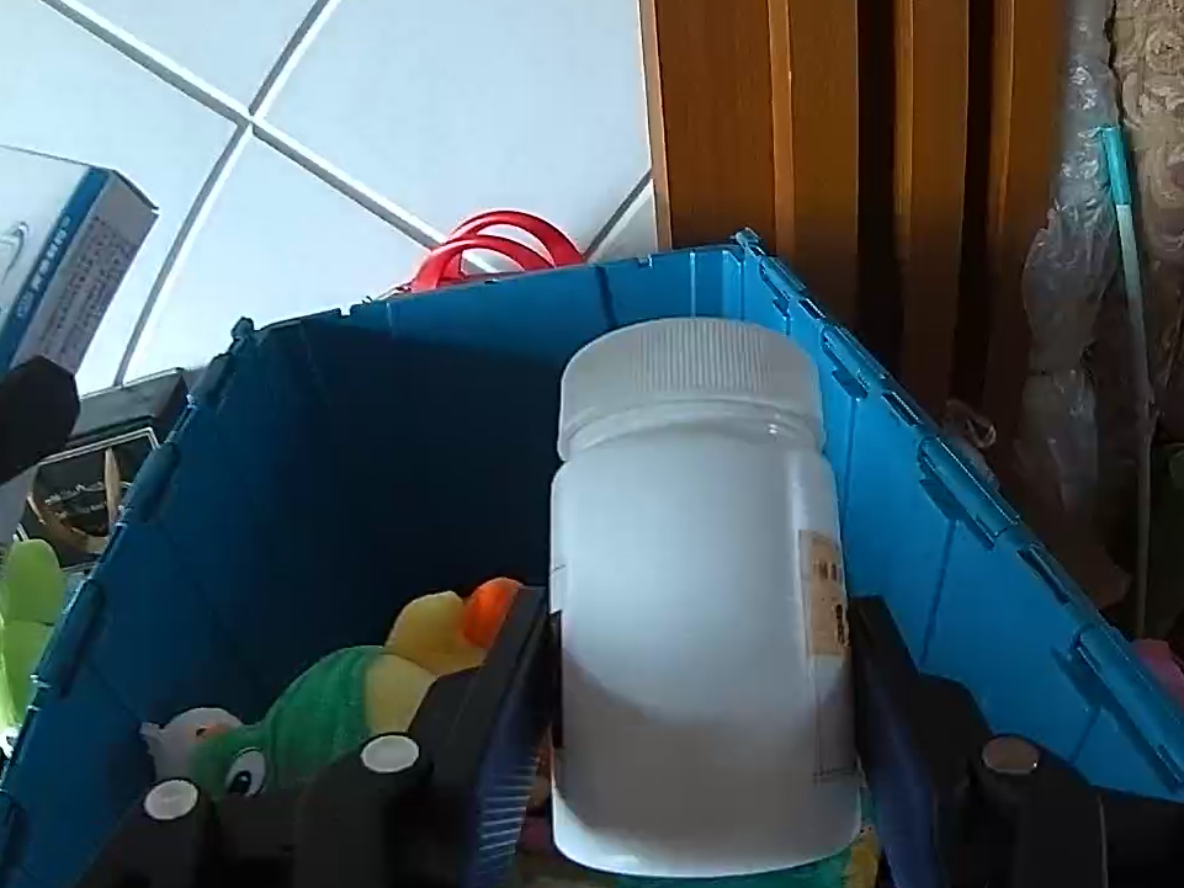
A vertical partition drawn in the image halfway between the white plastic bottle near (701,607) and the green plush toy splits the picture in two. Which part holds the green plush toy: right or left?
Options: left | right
left
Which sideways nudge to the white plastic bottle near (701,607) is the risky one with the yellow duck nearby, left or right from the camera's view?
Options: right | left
left
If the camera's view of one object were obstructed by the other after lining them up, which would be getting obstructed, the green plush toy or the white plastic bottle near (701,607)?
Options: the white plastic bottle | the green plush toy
the green plush toy
